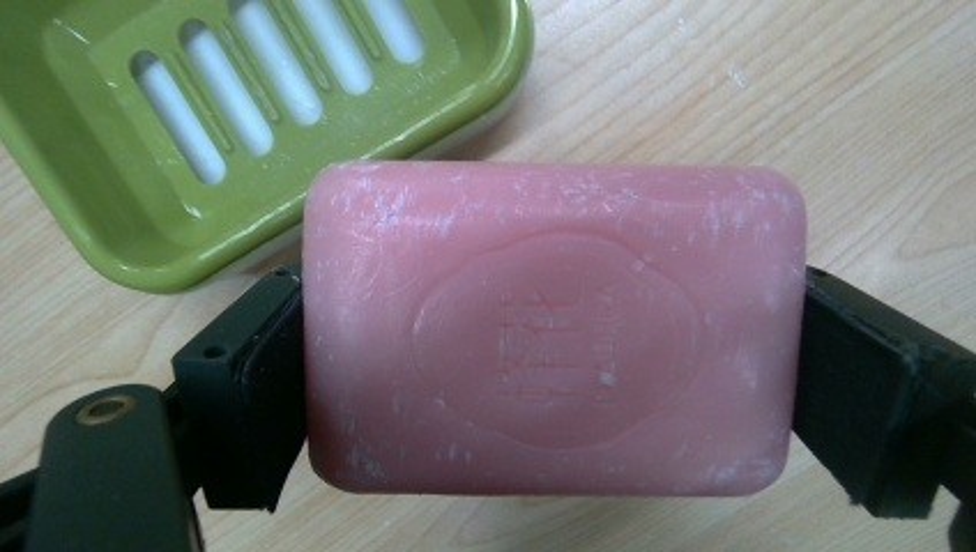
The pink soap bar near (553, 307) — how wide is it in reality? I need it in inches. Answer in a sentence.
From the image, the width of the pink soap bar near (553, 307) is estimated at 1.9 inches.
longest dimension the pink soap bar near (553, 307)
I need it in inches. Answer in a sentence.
The overall length of the pink soap bar near (553, 307) works out to 2.8 inches.
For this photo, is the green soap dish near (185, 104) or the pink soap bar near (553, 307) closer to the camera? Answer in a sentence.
Between the green soap dish near (185, 104) and the pink soap bar near (553, 307), the one closer to the camera is the pink soap bar.
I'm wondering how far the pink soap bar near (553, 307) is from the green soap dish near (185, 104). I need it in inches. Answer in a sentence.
The green soap dish near (185, 104) and the pink soap bar near (553, 307) sit about 5.3 inches from each other.
